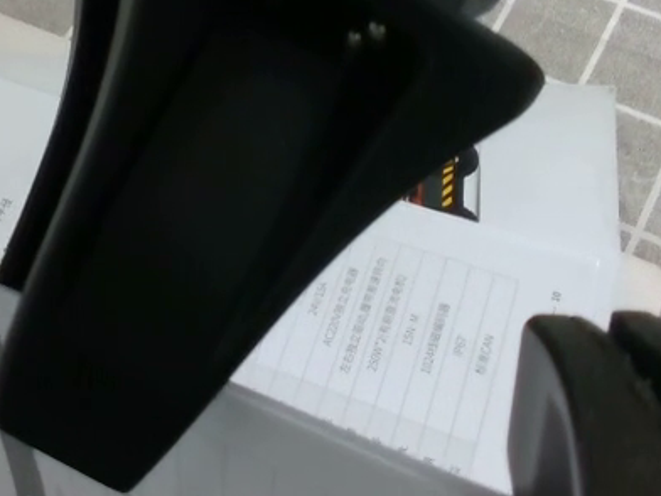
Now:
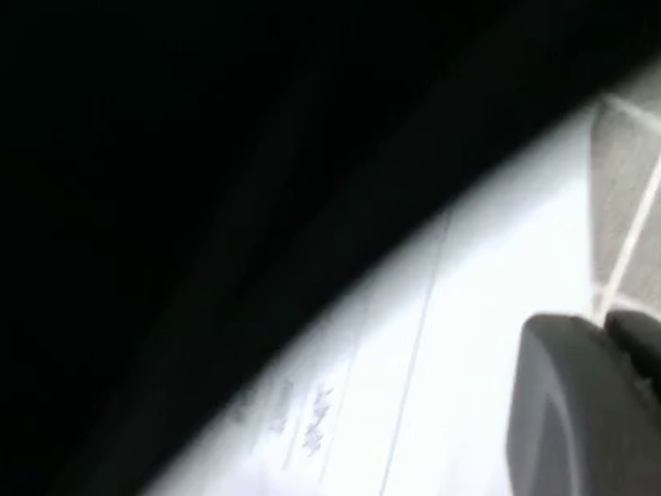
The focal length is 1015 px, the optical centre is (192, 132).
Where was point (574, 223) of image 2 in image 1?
hidden
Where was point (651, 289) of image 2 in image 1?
out of view
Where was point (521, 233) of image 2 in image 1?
hidden
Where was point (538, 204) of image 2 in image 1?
hidden
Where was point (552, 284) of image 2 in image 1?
hidden
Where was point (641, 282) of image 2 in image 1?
out of view
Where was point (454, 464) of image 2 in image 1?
out of view
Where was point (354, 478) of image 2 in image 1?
out of view
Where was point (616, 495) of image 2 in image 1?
on the gripper
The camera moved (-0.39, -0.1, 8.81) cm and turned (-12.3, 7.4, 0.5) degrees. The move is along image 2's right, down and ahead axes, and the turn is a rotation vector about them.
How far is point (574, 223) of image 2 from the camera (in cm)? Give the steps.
Same point in image 1: hidden, so can't triangulate
Depth by eye ≈ 30.5 cm
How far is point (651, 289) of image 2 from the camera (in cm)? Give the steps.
Same point in image 1: out of view, so can't triangulate
Depth by eye ≈ 30.2 cm
